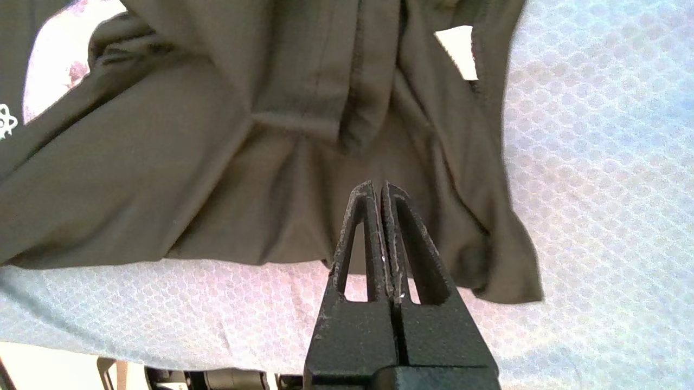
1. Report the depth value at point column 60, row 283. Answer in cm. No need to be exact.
Estimated at 24 cm.
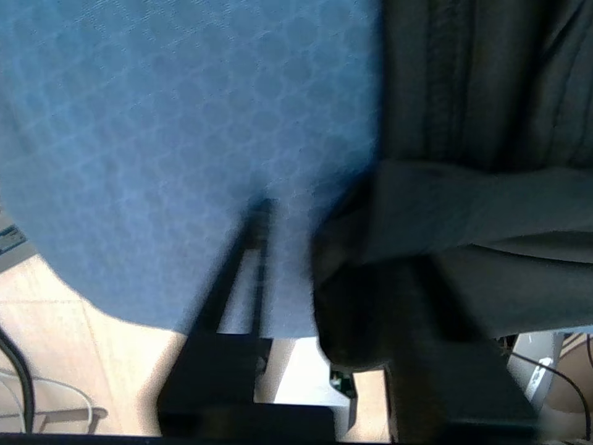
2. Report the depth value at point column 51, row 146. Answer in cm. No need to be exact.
Estimated at 13 cm.
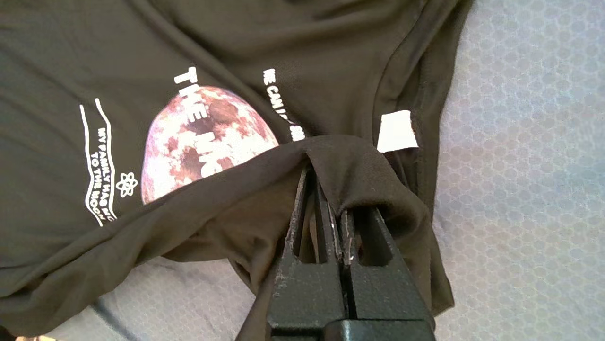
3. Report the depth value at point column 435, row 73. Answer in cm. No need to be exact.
Estimated at 20 cm.
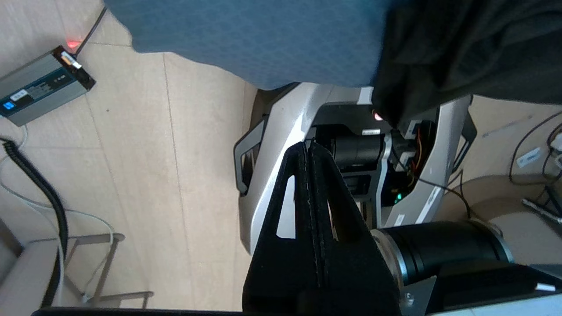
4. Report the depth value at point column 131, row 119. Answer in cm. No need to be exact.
Estimated at 78 cm.
